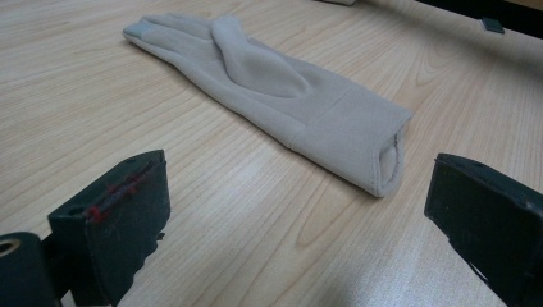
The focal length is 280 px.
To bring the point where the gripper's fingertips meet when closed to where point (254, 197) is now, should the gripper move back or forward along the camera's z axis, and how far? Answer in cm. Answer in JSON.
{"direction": "forward", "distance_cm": 3.0}

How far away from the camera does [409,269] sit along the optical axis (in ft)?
0.409

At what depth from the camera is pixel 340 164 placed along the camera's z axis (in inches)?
6.27

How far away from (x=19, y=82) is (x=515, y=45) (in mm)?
486

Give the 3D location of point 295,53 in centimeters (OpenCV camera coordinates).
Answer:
(2.2, -9.3, 25.7)

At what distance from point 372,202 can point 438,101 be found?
5.13 inches

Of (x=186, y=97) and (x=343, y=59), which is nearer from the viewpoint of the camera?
(x=186, y=97)

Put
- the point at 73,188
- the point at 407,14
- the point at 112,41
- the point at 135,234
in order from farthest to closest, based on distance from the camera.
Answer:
the point at 407,14 → the point at 112,41 → the point at 73,188 → the point at 135,234

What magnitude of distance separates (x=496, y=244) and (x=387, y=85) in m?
0.191

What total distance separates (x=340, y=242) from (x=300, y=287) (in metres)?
0.029

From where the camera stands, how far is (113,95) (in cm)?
18.9

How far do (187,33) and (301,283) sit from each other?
0.745ft

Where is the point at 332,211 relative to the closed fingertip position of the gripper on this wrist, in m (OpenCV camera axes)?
(0.021, 0.022, 0.028)

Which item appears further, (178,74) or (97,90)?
(178,74)

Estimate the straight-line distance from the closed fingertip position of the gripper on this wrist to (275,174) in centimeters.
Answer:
4.3

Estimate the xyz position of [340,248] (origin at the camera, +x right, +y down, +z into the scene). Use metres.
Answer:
(0.032, 0.044, 0.128)

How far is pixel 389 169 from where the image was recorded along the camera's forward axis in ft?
0.539

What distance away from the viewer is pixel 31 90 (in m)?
0.184

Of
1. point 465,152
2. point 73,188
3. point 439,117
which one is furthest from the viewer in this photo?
point 439,117

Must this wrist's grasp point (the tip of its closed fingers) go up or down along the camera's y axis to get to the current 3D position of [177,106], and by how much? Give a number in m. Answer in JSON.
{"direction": "up", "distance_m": 0.039}

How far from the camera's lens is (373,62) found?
0.260m

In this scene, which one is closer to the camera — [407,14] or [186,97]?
[186,97]

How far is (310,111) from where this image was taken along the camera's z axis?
0.193 meters

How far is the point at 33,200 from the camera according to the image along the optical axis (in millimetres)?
130

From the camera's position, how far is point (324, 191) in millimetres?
150

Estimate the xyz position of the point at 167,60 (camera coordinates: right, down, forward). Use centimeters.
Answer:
(-8.4, -7.5, 22.2)
